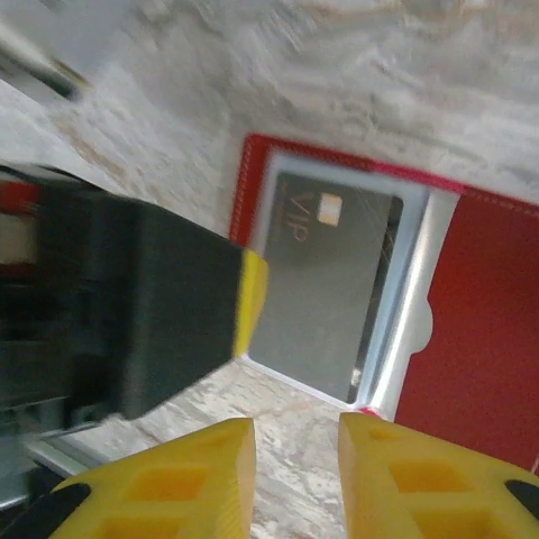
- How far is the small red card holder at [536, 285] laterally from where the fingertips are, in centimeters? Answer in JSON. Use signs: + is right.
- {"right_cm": 8.3}
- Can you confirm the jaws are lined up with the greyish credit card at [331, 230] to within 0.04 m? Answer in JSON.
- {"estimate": true}
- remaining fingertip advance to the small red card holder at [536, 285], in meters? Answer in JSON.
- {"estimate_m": 0.063}
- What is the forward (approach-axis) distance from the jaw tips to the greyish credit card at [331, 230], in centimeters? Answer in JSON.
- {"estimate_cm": 10.5}
